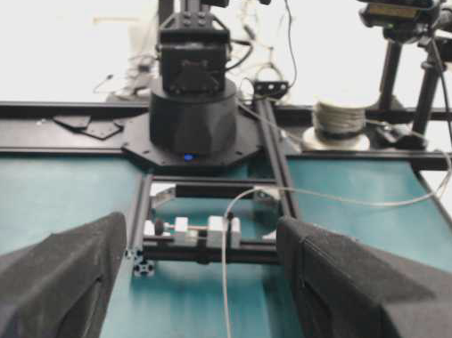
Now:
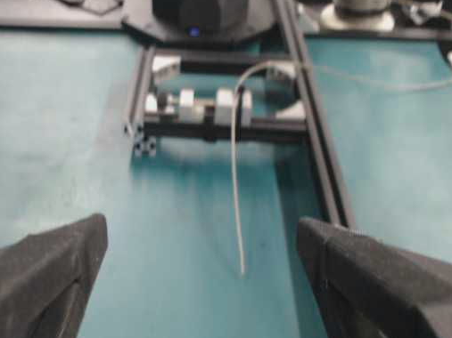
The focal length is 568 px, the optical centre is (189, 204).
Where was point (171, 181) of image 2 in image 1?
[168, 301]
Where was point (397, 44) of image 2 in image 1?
[373, 163]
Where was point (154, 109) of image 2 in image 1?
[152, 234]
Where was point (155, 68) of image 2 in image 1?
[153, 192]
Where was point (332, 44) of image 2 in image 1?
[314, 164]
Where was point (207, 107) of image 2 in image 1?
[200, 231]
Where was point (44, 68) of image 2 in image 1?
[50, 193]
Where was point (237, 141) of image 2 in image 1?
[227, 262]
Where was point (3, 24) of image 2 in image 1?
[13, 151]
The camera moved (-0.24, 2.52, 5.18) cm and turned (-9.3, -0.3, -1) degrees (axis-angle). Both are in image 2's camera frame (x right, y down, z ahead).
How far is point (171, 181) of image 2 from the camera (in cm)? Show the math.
Same point in image 1: (168, 301)
Lens distortion: small
Corrected for the turn = (168, 301) rotated by (9.3, 0.3, 1) degrees = (170, 208)
Disparity in y = 208 - 181 = 27 px
Pixels from centre = 208 - 204 = 4 px
Depth = (focal length × move down - pixels from centre × move ahead) / disparity = (568 × 2.52 - 4 × 5.18) / 27 = (1431.36 - 20.72) / 27 = 1410.64 / 27 = 52.2 cm
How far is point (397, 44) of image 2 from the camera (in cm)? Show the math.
Same point in image 1: (373, 163)
Lens distortion: small
Corrected for the turn = (373, 163) rotated by (9.3, 0.3, 1) degrees = (382, 72)
Disparity in y = 72 - 44 = 28 px
Pixels from centre = 72 - 204 = -132 px
Depth = (focal length × move down - pixels from centre × move ahead) / disparity = (568 × 2.52 - (-132) × 5.18) / 28 = (1431.36 - (-683.76)) / 28 = 2115.12 / 28 = 75.5 cm
